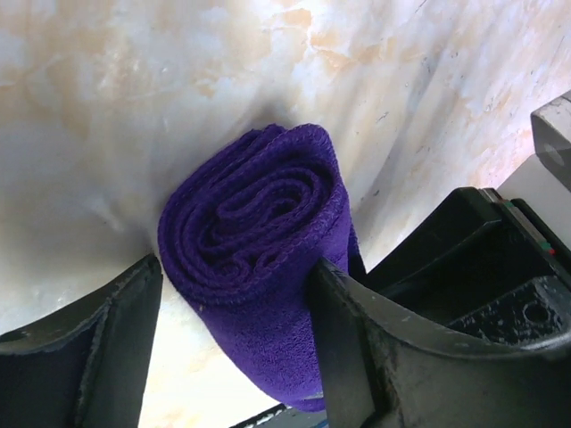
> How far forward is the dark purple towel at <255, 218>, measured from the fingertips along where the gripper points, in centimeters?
about 0.7 centimeters
